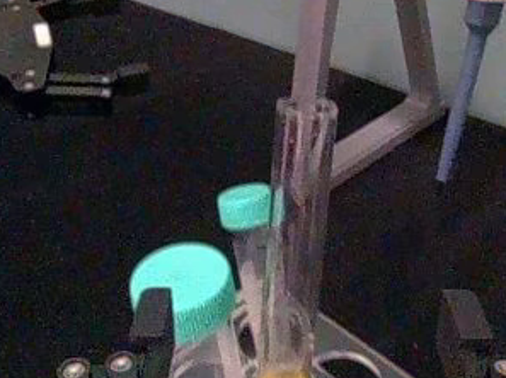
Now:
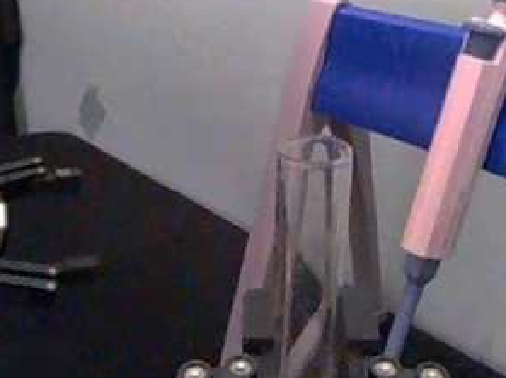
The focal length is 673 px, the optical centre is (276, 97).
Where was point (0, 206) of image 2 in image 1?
[44, 27]
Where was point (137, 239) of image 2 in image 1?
[185, 73]
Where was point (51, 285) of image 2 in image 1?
[107, 92]
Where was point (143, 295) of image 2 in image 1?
[200, 119]
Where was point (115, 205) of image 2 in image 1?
[159, 47]
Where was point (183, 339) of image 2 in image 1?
[244, 151]
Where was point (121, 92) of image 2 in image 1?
out of view
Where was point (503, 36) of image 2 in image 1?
out of view
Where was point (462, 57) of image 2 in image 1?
out of view
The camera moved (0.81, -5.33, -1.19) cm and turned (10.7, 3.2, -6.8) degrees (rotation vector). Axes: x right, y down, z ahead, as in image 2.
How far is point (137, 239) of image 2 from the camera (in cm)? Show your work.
In image 1: (185, 73)
Lens distortion: small
With the camera's turn undone = (185, 73) rotated by (-10.7, -3.2, 6.8) degrees = (141, 186)
Parallax in y = 186 - 239 = -53 px
Pixels from centre = 186 - 97 = 89 px
Depth = (focal length * move down - pixels from centre * move ahead) / parallax = (673 * (-5.33) - 89 * (-1.19)) / (-53) = (-3587.09 - (-105.91)) / (-53) = -3481.18 / (-53) = 65.7 cm
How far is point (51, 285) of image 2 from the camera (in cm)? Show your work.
In image 1: (107, 92)
Lens distortion: small
With the camera's turn undone = (107, 92) rotated by (-10.7, -3.2, 6.8) degrees = (58, 197)
Parallax in y = 197 - 285 = -88 px
Pixels from centre = 197 - 97 = 100 px
Depth = (focal length * move down - pixels from centre * move ahead) / parallax = (673 * (-5.33) - 100 * (-1.19)) / (-88) = (-3587.09 - (-119)) / (-88) = -3468.09 / (-88) = 39.4 cm
